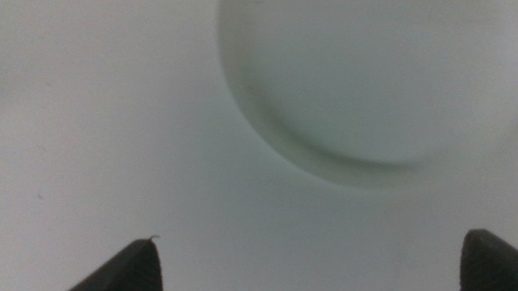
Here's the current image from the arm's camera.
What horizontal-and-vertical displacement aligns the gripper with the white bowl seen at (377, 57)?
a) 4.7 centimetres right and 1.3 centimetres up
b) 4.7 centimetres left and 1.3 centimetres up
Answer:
a) 4.7 centimetres right and 1.3 centimetres up
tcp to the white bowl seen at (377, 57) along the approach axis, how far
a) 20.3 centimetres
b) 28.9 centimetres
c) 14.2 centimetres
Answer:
a) 20.3 centimetres
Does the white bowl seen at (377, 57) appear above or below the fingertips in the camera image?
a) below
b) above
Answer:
b) above
